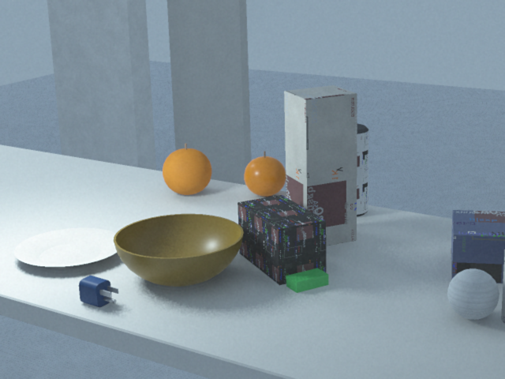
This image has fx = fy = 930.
Give me the depth of the box seen at (323, 156). Give it in centimetres.
Answer: 124 cm.
In this image, is the plate seen at (67, 248) over 100 cm away from the camera?
Answer: Yes.
I'd like the distance from the camera to point (338, 81). Give it in centimetres.
Answer: 613 cm.
200 cm: is the block seen at (307, 280) farther than that from the camera?
Answer: No.
In this image, is the plug seen at (96, 291) over 60 cm away from the camera?
Answer: Yes.
